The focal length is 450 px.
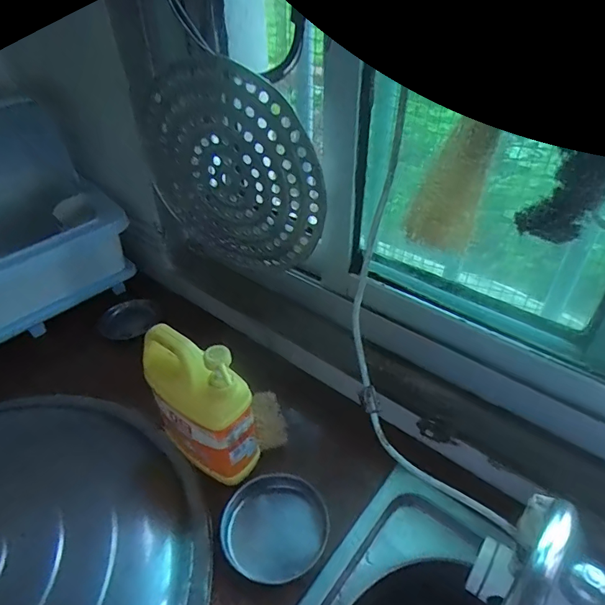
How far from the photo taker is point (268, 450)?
650mm

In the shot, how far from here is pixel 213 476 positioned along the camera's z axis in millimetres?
580

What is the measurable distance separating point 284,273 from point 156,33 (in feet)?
1.201

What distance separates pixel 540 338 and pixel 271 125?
39.3cm

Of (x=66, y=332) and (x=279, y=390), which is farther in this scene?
(x=66, y=332)

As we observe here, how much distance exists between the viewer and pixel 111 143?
0.855 m

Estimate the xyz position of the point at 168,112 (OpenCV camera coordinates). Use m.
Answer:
(-0.178, -0.252, 0.599)

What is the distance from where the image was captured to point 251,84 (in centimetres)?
51.2

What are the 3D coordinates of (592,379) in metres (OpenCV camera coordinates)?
(0.321, 0.086, 0.501)

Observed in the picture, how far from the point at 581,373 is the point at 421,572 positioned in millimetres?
354

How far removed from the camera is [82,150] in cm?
82.0

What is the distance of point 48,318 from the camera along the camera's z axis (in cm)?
85.0

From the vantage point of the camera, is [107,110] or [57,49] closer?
[57,49]

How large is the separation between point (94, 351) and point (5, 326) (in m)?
0.184

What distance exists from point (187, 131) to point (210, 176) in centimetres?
6.4

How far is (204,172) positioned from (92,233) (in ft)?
1.188

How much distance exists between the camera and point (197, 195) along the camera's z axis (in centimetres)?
68.1

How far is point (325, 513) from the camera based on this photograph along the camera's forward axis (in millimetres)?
571

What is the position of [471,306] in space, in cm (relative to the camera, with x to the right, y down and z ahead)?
(20.4, 0.5, 54.6)

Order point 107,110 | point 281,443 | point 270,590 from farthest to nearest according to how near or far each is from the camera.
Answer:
point 107,110
point 281,443
point 270,590

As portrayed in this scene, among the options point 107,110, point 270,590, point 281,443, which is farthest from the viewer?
point 107,110

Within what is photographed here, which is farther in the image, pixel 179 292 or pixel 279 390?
pixel 179 292

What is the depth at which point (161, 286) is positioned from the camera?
913 millimetres
